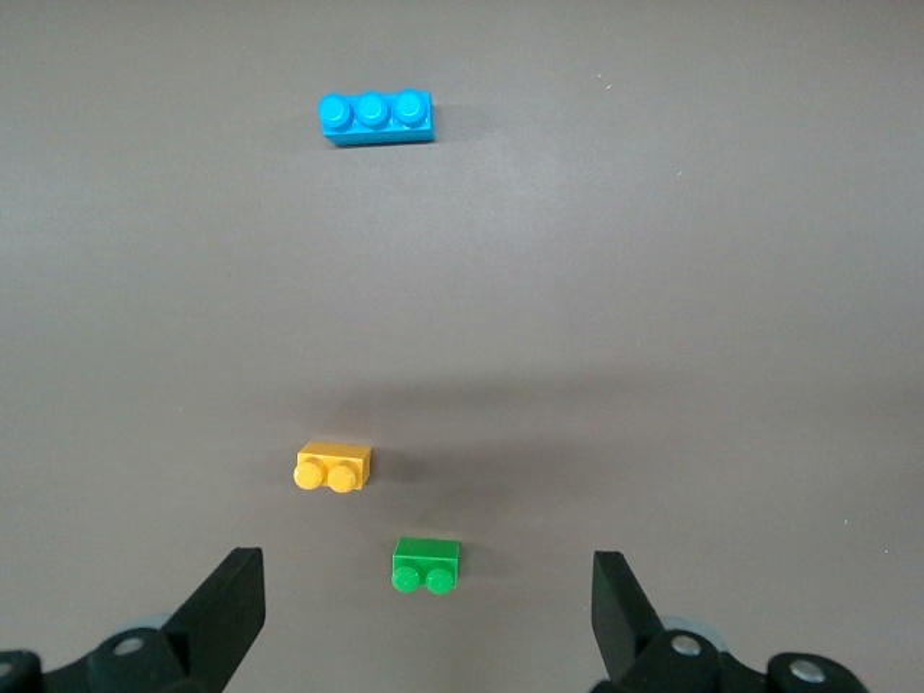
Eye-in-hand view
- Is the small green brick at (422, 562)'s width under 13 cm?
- yes
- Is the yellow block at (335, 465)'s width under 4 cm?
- no
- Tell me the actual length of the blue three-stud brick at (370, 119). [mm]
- roughly 92 mm
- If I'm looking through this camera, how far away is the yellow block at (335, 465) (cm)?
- roughly 51.6 cm
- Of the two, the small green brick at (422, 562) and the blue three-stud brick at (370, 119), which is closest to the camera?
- the blue three-stud brick
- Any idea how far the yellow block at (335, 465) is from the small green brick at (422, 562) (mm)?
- roughly 125 mm
